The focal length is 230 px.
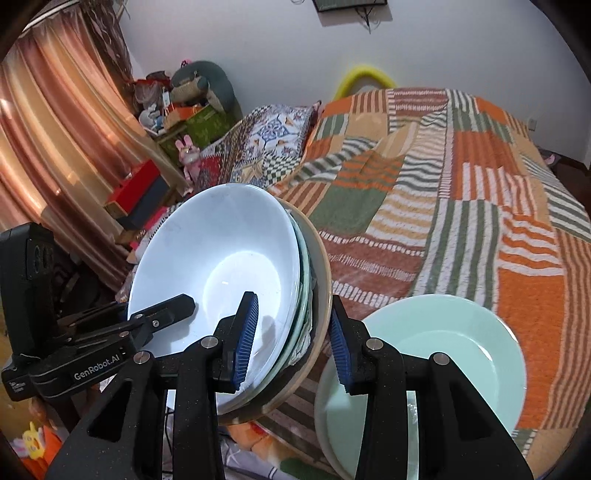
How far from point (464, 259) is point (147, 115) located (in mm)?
1922

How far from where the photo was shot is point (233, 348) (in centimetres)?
7.6

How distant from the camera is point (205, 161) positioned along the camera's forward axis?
0.83m

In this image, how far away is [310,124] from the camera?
667mm

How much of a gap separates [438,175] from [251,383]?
38.9cm

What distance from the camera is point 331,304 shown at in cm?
10.0

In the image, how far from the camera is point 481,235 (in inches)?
8.07

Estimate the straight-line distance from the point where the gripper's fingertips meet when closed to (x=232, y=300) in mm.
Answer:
51

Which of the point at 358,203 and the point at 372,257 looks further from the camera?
the point at 358,203

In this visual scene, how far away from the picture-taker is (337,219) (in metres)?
0.34

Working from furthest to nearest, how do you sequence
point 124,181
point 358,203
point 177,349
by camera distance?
1. point 124,181
2. point 358,203
3. point 177,349

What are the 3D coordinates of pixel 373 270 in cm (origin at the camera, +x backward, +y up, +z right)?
(-25.6, -2.9, 9.9)

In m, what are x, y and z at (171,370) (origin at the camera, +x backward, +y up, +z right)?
(-0.065, -0.045, -0.042)

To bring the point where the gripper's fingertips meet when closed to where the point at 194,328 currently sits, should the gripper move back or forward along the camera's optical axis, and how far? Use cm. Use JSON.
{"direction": "forward", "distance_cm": 3.0}

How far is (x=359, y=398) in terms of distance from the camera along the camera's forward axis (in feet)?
0.52

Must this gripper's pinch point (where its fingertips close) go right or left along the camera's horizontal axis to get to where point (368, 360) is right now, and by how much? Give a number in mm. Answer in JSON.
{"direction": "right", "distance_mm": 27}

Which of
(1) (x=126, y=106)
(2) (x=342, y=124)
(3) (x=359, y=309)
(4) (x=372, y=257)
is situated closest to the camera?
(3) (x=359, y=309)

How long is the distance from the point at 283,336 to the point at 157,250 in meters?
0.13

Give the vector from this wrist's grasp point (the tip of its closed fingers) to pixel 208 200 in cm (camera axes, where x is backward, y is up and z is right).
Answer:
(-3.0, 7.0, -6.1)

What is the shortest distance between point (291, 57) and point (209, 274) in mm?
1476

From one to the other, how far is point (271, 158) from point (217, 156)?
12.03 inches

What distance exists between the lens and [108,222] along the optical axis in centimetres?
113.8

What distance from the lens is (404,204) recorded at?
0.989 ft

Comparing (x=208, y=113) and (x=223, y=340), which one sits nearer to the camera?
(x=223, y=340)

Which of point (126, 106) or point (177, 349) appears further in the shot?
point (126, 106)

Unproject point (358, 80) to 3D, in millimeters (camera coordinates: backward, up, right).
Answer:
(-1069, 995, 413)

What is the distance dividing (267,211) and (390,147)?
41.5cm
